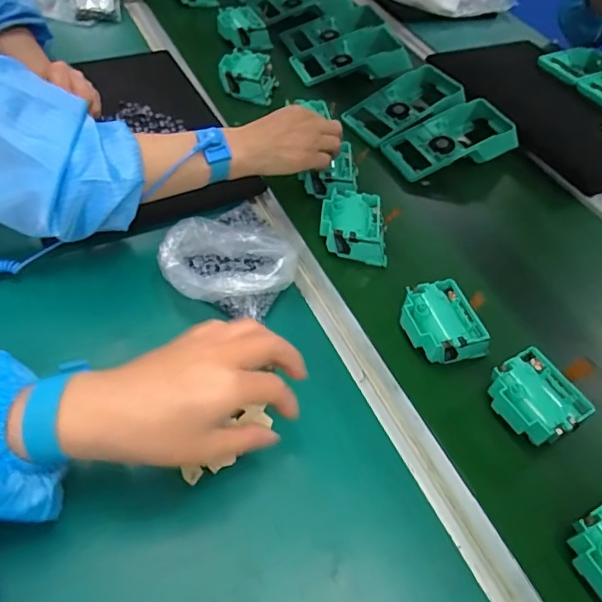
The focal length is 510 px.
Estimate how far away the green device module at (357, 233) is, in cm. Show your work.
Edges: (352, 191), (352, 260)
Real size ≈ 7.8 cm
Size in pixels = 260 − 191 = 69 px
Distance = focal length × real size ÷ size in pixels = 510 × 7.8 ÷ 69 = 57.7 cm
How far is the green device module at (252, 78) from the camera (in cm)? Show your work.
Edges: (219, 78), (276, 79)
Real size ≈ 8.5 cm
Size in pixels = √((276 − 219)² + (79 − 78)²) = 57 px
Distance = focal length × real size ÷ size in pixels = 510 × 8.5 ÷ 57 = 76.1 cm
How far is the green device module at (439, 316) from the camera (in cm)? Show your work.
Edges: (399, 324), (483, 324)
Real size ≈ 8.2 cm
Size in pixels = 483 − 399 = 84 px
Distance = focal length × real size ÷ size in pixels = 510 × 8.2 ÷ 84 = 49.8 cm
